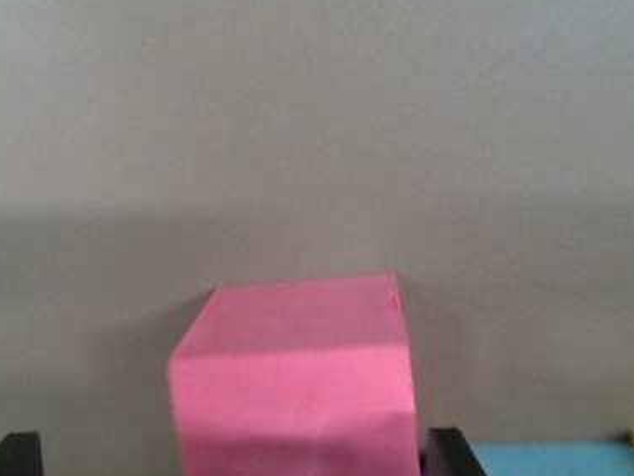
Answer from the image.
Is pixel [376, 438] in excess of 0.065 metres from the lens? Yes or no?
yes
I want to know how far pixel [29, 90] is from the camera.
about 0.207 metres
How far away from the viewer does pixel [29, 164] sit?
about 0.213 metres
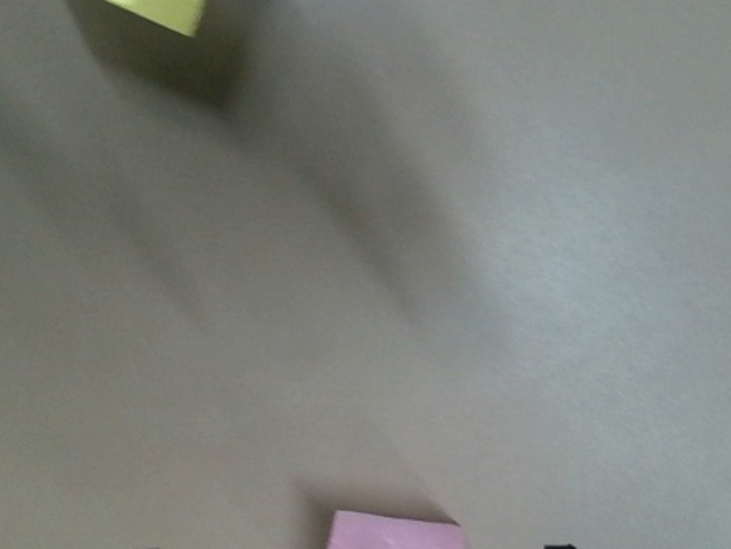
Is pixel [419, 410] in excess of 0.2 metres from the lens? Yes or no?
yes
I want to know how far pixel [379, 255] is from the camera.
about 0.289 metres
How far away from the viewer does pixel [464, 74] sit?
about 0.271 metres
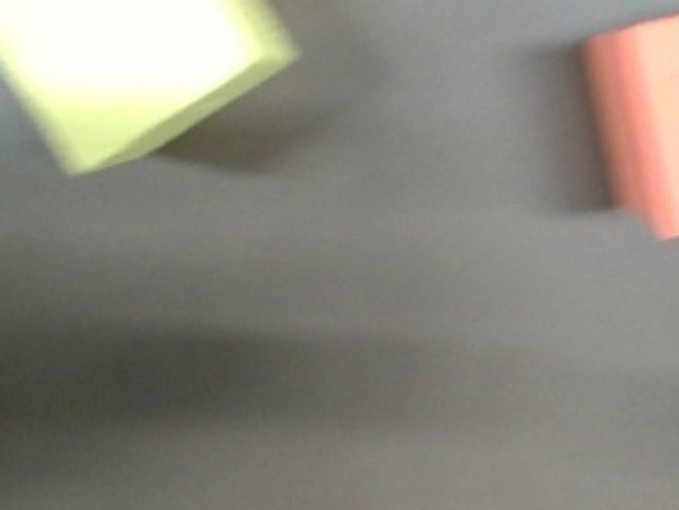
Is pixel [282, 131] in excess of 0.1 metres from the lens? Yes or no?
yes
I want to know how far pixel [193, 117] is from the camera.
about 0.282 metres
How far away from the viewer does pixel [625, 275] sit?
about 0.301 metres
